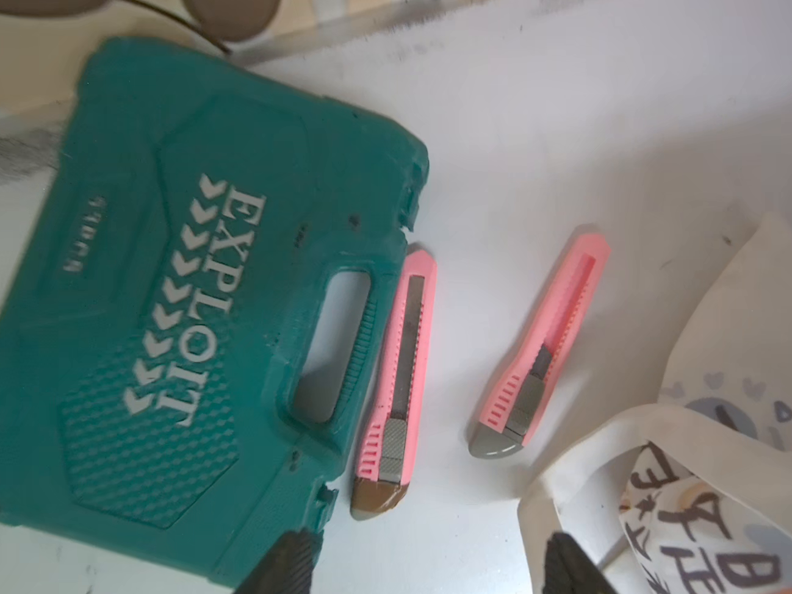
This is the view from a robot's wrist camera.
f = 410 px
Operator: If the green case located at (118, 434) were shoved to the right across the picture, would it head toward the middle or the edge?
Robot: the middle
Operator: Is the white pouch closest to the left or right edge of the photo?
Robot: right
